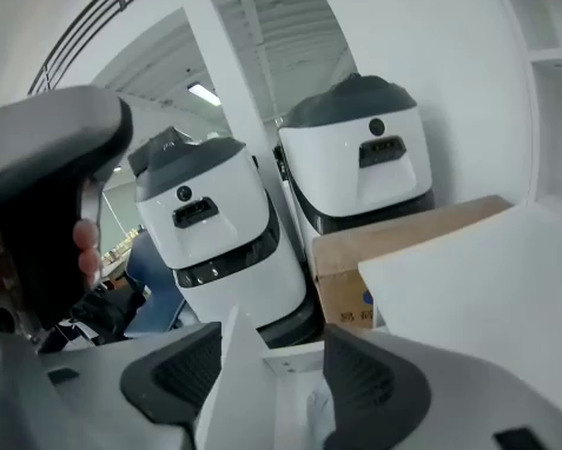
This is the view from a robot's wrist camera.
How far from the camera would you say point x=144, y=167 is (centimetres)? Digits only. 62.5
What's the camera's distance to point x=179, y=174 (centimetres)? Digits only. 53.2
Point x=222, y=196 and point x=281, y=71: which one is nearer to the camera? point x=222, y=196
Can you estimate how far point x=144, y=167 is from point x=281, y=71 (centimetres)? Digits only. 359.7
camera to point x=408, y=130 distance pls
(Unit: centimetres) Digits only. 45.9
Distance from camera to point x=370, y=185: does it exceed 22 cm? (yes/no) Yes
